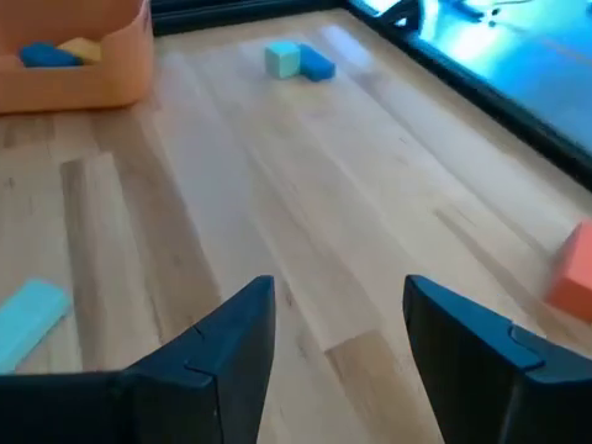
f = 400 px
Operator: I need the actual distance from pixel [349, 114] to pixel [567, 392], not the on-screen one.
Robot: 388 mm
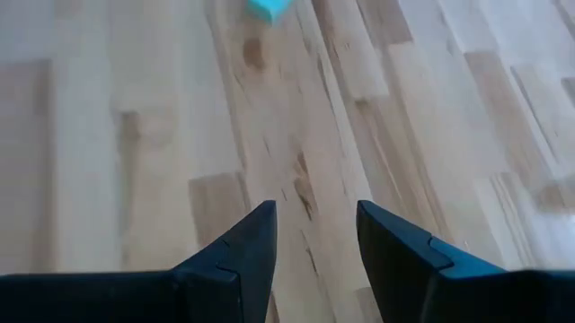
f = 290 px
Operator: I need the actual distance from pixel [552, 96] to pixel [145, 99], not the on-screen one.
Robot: 365 mm
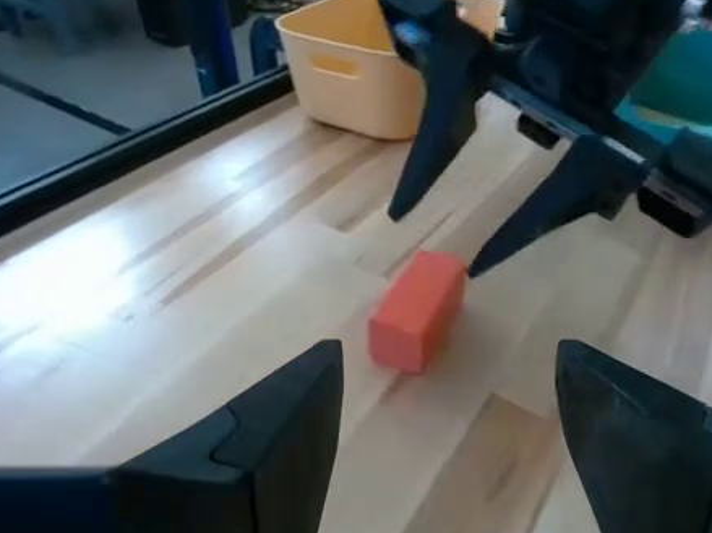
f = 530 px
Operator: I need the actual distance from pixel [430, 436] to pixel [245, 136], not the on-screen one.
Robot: 320 mm
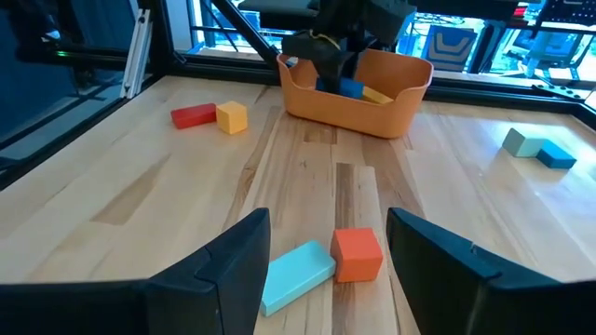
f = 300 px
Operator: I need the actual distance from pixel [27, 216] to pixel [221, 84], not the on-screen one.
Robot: 345 mm
